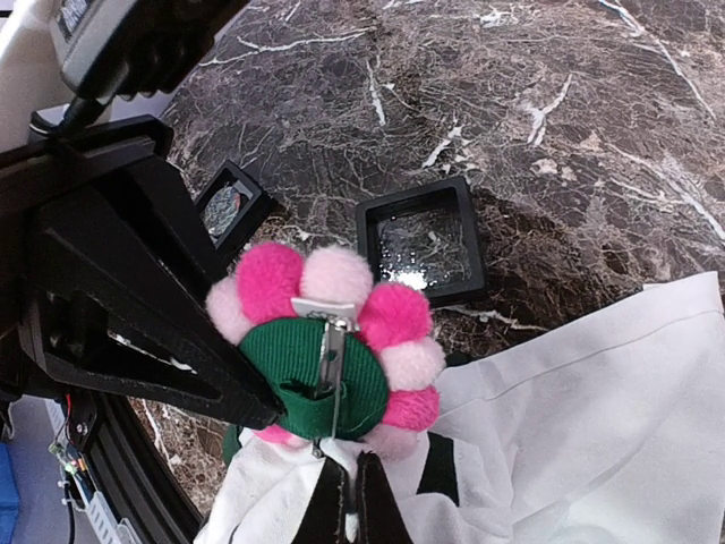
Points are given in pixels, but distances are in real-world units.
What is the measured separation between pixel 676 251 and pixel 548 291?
0.262ft

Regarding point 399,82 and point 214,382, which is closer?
point 214,382

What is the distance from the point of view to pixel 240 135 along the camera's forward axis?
1.160ft

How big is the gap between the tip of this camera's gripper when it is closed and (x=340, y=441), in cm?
0.9

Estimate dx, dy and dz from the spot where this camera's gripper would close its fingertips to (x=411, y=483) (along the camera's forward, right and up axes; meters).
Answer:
(0.013, 0.018, -0.013)

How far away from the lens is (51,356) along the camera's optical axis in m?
0.092

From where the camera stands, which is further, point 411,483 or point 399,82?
point 399,82

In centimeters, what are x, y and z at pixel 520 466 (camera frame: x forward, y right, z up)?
(15.7, 8.0, -9.2)

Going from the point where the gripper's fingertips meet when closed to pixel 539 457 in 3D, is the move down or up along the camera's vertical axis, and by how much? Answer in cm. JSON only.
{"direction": "down", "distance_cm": 3.5}

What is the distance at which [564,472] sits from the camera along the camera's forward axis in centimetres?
14.1

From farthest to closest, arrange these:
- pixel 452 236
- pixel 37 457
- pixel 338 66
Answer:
pixel 37 457 > pixel 338 66 > pixel 452 236

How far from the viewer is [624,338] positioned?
15.4cm

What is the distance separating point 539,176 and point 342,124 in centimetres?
15.9

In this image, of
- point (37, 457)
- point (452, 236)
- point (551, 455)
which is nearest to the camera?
point (551, 455)

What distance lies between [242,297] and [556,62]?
0.886 feet

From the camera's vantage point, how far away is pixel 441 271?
22.0 cm

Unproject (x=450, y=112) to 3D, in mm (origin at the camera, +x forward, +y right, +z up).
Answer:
(252, 69, 112)

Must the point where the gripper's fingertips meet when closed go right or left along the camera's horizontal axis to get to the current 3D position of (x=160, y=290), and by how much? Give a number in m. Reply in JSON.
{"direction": "left", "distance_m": 0.047}

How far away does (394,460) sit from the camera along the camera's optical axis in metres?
0.103

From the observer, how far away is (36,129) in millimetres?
78

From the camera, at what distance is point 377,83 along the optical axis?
11.55 inches

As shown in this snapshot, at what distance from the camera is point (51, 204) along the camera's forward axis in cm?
7.1

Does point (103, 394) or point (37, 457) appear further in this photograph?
point (37, 457)

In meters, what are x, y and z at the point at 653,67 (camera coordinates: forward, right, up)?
(0.188, 0.211, 0.144)

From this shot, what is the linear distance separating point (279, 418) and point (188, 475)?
21.7cm

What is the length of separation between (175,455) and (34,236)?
259mm

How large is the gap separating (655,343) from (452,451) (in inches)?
4.36
